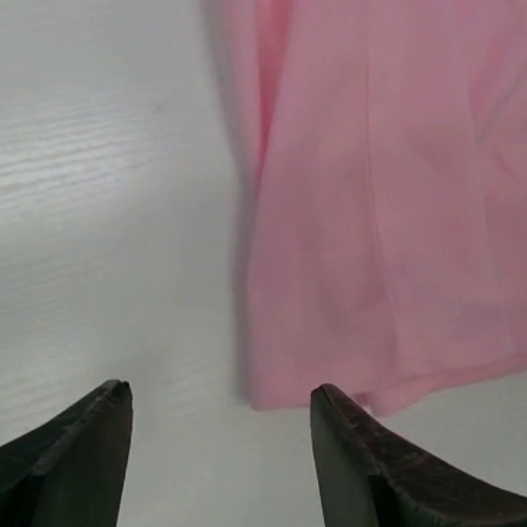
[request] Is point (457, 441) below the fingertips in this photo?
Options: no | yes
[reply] yes
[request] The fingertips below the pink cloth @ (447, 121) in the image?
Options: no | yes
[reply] yes
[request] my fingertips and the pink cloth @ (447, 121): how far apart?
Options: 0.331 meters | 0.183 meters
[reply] 0.183 meters
